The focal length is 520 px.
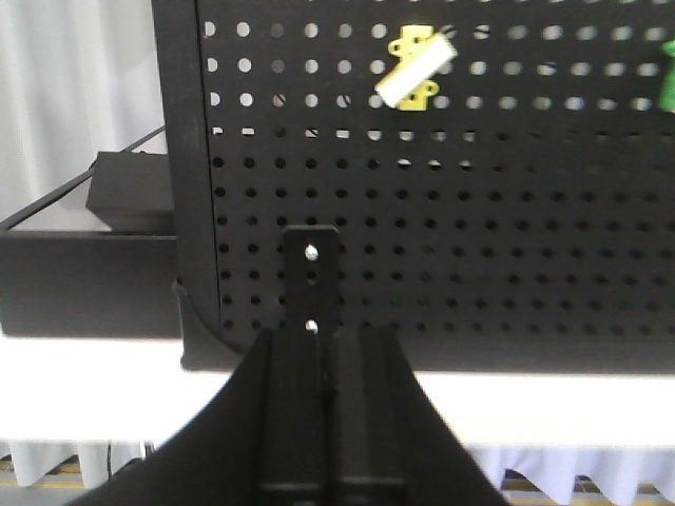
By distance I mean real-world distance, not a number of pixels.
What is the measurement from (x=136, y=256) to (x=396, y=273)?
158 millimetres

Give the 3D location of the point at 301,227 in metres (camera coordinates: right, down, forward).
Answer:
(-0.013, -0.002, 0.277)

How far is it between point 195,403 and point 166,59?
18.8 centimetres

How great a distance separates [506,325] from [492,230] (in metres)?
0.060

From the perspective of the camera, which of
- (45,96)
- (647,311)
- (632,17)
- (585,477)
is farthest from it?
(585,477)

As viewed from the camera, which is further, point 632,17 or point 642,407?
point 642,407

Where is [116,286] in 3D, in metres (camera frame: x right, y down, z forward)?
(-0.131, 0.035, 0.327)

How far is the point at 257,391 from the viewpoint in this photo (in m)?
0.085

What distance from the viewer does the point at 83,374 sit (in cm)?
31.6

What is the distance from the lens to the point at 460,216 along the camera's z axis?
0.275m

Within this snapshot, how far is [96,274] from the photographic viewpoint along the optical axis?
32.5 centimetres

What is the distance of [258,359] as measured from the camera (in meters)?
0.095

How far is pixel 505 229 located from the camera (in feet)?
0.909

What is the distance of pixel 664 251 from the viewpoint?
0.282m

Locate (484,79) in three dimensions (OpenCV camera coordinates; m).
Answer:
(0.076, -0.072, 0.250)

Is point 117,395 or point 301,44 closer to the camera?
point 301,44

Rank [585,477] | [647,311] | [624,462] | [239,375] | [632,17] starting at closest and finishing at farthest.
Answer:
[239,375], [632,17], [647,311], [624,462], [585,477]

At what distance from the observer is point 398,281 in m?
0.290

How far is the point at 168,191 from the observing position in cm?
32.6

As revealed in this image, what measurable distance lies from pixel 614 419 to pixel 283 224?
0.714ft

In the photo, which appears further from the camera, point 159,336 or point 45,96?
point 45,96

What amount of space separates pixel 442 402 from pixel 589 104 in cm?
17.7

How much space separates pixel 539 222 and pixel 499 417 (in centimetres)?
11.4
